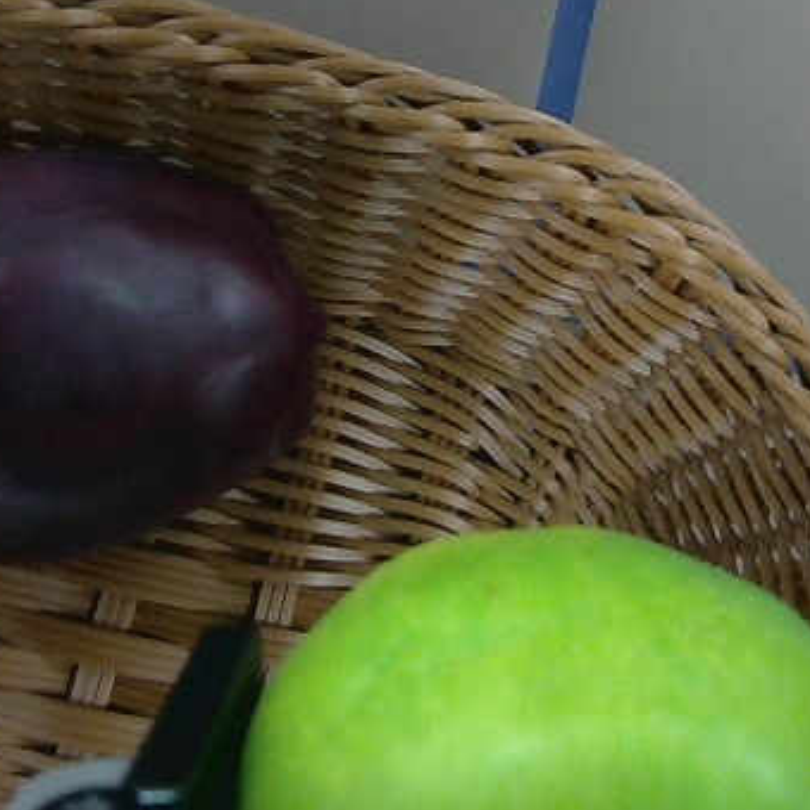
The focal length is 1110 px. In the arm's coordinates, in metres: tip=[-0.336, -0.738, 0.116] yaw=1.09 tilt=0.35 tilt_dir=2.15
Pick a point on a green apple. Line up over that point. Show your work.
Green apple: pixel (580, 673)
Spot straight below the gripper: (547, 658)
Gap right in the picture ≈ -0.004 m
Gap up in the picture ≈ 0.004 m
Picture right, in the arm's axes = (cos(yaw), sin(yaw)) = (cos(1.09), sin(1.09)) = (0.462, 0.887)
Picture up, in the arm's axes = (-sin(yaw), cos(yaw)) = (-0.887, 0.462)
Move = gap right × picture right + gap up × picture up = -0.004 × (0.462, 0.887) + 0.004 × (-0.887, 0.462) = (-0.005, -0.002) m
Target = tip + move = (-0.336, -0.738) + (-0.005, -0.002) = (-0.341, -0.740) m
Distance to move = √((-0.005)² + (-0.002)²) = 0.005 m
Lined up before moving (within 0.02 m)? 0.005 < 0.02, so yes
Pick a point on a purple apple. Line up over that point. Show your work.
Purple apple: pixel (58, 356)
Spot straight below the gripper: (547, 658)
Gap right in the picture ≈ -0.076 m
Gap up in the picture ≈ 0.047 m
Picture right, in the arm's axes = (cos(yaw), sin(yaw)) = (cos(1.09), sin(1.09)) = (0.462, 0.887)
Picture up, in the arm's axes = (-sin(yaw), cos(yaw)) = (-0.887, 0.462)
Move = gap right × picture right + gap up × picture up = -0.076 × (0.462, 0.887) + 0.047 × (-0.887, 0.462) = (-0.077, -0.046) m
Target = tip + move = (-0.336, -0.738) + (-0.077, -0.046) = (-0.413, -0.784) m
Distance to move = √((-0.077)² + (-0.046)²) = 0.090 m
Lined up before moving (within 0.02 m)? 0.090 ≥ 0.02, so no
